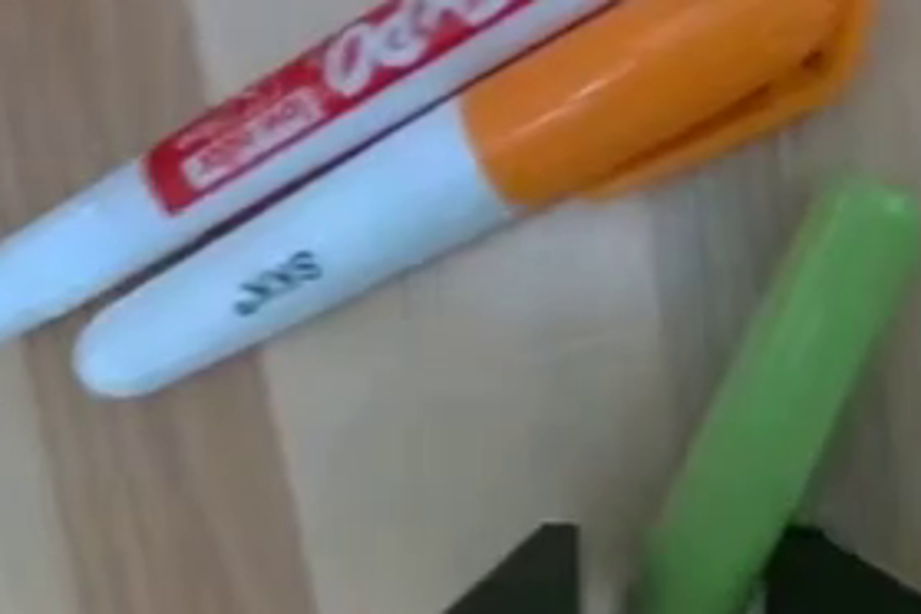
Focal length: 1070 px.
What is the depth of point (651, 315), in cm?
10.3
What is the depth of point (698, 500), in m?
0.099
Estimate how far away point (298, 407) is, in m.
0.111
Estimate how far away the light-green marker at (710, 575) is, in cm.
9.6
